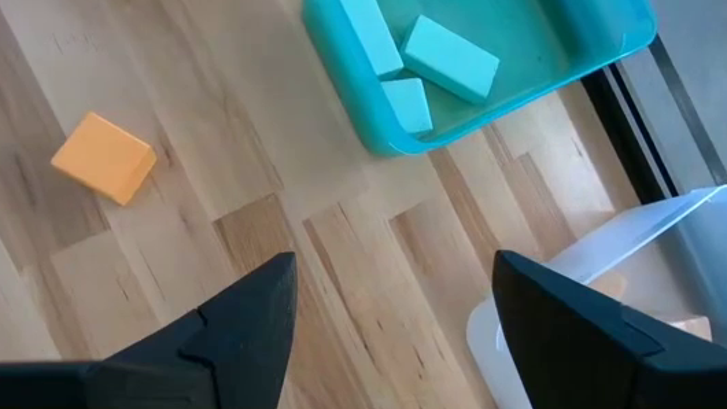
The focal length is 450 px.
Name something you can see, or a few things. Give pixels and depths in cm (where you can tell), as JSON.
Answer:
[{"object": "green bin", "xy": [556, 69]}, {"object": "orange cube", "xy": [103, 158], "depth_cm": 19.7}]

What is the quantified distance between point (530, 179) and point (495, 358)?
125 mm

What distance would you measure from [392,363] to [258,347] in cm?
19.8

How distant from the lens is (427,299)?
0.270m

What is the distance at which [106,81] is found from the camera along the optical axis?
0.226 m

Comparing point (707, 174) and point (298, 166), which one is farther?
point (707, 174)

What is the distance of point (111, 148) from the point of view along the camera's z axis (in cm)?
19.8

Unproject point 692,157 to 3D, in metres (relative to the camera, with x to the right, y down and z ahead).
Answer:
(0.248, -0.036, 0.335)

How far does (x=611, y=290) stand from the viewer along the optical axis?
0.273 metres

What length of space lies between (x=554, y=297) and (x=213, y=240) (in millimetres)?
191

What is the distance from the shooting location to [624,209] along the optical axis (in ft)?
1.066

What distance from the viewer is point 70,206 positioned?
0.705ft

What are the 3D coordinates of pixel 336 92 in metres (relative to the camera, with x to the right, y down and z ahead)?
(-0.016, -0.067, 0.265)

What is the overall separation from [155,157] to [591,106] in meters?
0.295

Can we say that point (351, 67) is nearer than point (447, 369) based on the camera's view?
Yes

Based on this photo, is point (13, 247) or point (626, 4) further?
point (626, 4)

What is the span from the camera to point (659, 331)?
67 mm

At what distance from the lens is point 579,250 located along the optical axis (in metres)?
0.284
